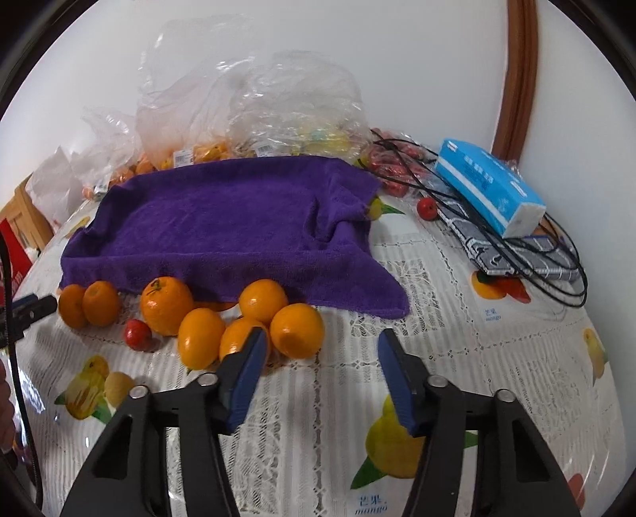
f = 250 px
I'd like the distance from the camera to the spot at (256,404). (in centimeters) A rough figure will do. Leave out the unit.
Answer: 13
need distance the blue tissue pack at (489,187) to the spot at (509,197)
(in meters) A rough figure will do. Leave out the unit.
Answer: 0.03
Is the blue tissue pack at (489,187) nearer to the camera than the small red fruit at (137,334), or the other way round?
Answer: small red fruit
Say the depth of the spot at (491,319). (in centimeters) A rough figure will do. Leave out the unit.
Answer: 17
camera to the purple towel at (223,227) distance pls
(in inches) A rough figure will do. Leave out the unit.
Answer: 10
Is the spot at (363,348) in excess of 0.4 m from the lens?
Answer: No
